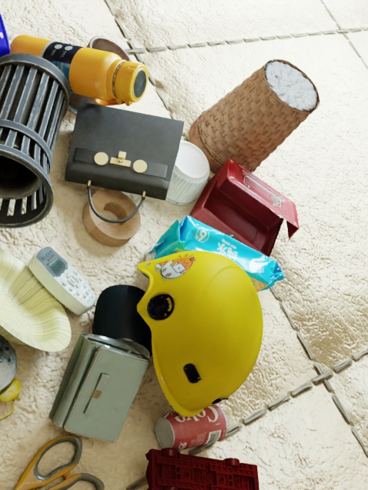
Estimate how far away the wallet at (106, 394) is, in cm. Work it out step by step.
Edge pixels: (119, 339), (78, 436)
Real size across the line of sight: about 14.0 cm
Size in pixels = sqrt((119 - 78)^2 + (436 - 339)^2) = 105 px
Focal length: about 710 px
Depth = focal length * real size / size in pixels = 710 * 14.0 / 105 = 94.7 cm
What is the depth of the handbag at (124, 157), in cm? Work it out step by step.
Edge pixels: (70, 140), (175, 161)
Real size across the line of sight: about 17.3 cm
Size in pixels = sqrt((175 - 70)^2 + (161 - 140)^2) = 107 px
Depth = focal length * real size / size in pixels = 710 * 17.3 / 107 = 114.8 cm
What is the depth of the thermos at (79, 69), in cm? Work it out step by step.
Edge pixels: (11, 41), (144, 92)
Real size across the line of sight: about 23.0 cm
Size in pixels = sqrt((144 - 11)^2 + (92 - 41)^2) = 142 px
Depth = focal length * real size / size in pixels = 710 * 23.0 / 142 = 115.0 cm
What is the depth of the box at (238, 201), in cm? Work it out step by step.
Edge pixels: (206, 184), (293, 234)
Real size across the line of sight: about 17.9 cm
Size in pixels = sqrt((293 - 206)^2 + (234 - 184)^2) = 100 px
Depth = focal length * real size / size in pixels = 710 * 17.9 / 100 = 127.1 cm
